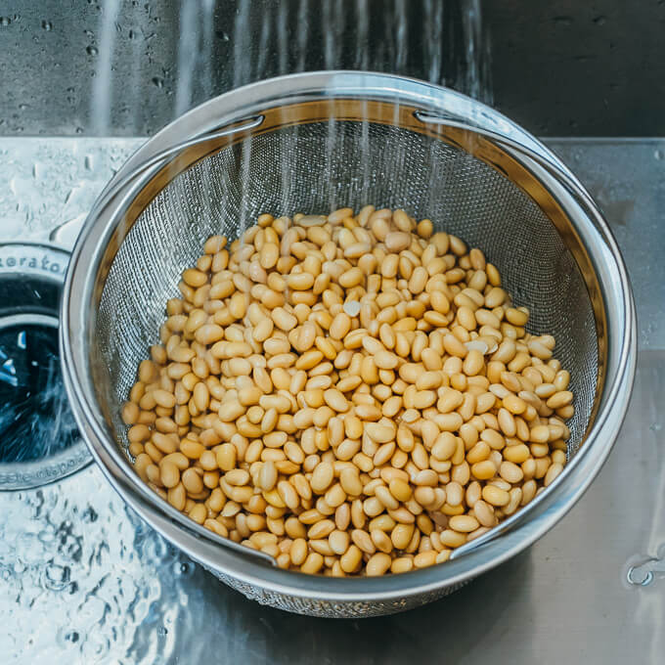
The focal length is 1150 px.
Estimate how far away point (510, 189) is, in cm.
46.5
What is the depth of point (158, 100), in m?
0.534
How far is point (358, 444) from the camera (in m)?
0.441
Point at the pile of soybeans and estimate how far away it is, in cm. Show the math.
Position in the image: (349, 393)
Edges: (138, 381), (572, 409)
Apparent size = sqrt((572 - 138)^2 + (409 - 381)^2) = 435 px
Actual size: about 17.1 cm
Distance from the camera = focal length * actual size / apparent size = 1150 * 17.1 / 435 = 45.2 cm
